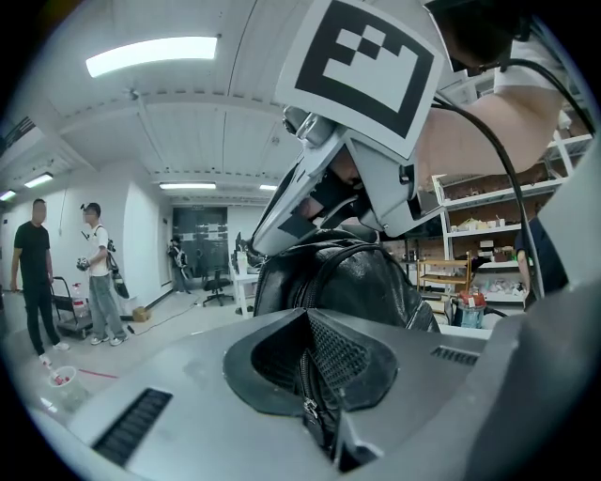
[request] Give the 3D distance separating pixel 198,172 and pixel 238,310. I need it in metres. Answer in JSON.
[reply] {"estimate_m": 3.04}
[request] At what distance from the camera does pixel 238,310 appear? I need it in metres. Answer in JSON.
[reply] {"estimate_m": 2.12}
[request] From this vantage point, how far off is pixel 198,172? I need it in metres. Answer in JSON.
[reply] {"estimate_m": 2.59}
[request] What's the range from the camera to pixel 212,167? I need it in metres. Answer in JSON.
[reply] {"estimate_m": 2.56}
[request] does pixel 218,139 sit further than 4 m away from the lens
Answer in JSON.
[reply] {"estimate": false}
[request] closer one? pixel 191,168 / pixel 429,253
Answer in JSON.
[reply] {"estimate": "pixel 429,253"}
[request] Pixel 203,155 — depth? I need it in metres. Answer in JSON.
[reply] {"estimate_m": 2.11}
[request] What's the 3D distance pixel 203,155 to pixel 218,139? I need it in metres. Answer in JSON.
[reply] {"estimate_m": 0.57}
